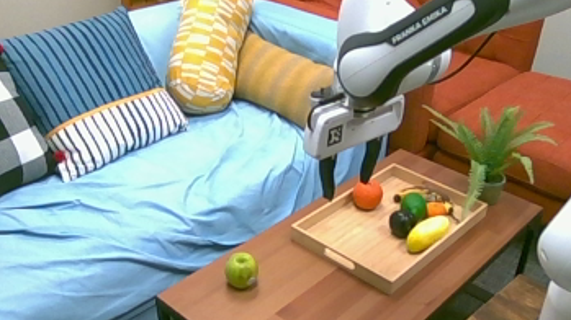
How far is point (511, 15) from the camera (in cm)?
74.1
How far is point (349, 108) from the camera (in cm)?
102.0
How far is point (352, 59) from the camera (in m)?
0.855
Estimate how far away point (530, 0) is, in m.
0.727
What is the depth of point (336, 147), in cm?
104.1
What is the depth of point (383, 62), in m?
0.832
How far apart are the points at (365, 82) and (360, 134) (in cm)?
21.7
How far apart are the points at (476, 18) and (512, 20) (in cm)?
4.4
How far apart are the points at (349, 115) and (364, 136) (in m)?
0.064
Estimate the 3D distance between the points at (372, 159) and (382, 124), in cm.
6.8
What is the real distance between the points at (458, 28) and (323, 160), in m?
0.365
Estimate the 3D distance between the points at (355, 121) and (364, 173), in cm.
13.7
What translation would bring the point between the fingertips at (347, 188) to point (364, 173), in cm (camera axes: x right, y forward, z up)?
3.0, 1.3, 2.7
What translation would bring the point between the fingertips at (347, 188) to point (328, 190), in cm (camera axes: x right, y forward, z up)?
-3.7, -3.9, -0.5
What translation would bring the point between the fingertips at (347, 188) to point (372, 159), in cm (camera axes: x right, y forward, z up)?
4.1, -1.4, 5.0
